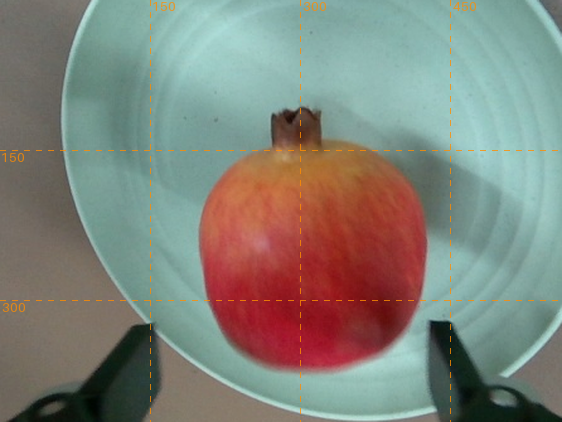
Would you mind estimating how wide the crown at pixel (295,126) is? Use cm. 1.7 centimeters
